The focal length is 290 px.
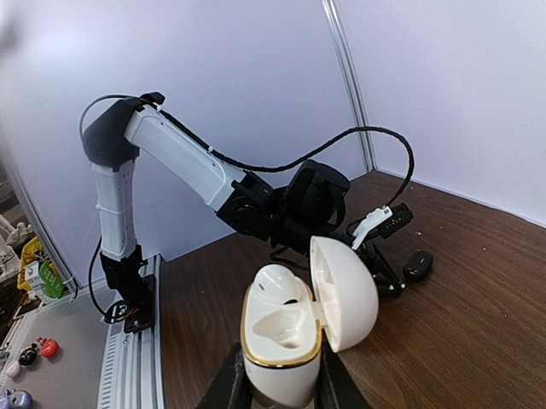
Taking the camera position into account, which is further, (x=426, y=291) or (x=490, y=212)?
(x=490, y=212)

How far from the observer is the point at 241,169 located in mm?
410

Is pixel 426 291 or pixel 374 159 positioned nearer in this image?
pixel 426 291

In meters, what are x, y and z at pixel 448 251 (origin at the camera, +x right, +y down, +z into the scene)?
(0.301, 0.086, 0.444)

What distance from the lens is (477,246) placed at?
0.422m

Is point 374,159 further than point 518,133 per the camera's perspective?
Yes

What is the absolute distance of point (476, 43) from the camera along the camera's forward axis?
40.9cm

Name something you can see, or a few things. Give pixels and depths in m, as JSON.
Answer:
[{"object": "open white charging case", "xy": [281, 354], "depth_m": 0.067}]

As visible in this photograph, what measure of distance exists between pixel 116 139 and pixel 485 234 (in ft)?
2.117

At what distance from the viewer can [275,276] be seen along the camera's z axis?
9.4cm

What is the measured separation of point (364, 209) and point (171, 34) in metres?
0.664

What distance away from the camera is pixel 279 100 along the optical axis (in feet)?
2.557

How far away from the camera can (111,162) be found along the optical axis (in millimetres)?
397

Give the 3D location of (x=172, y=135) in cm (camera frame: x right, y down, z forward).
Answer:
(-14.0, -9.0, 36.5)

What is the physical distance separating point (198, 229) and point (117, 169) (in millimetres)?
405

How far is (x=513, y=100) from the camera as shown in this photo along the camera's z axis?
15.40 inches

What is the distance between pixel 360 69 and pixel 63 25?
84.9 cm

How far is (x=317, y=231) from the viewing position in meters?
0.390
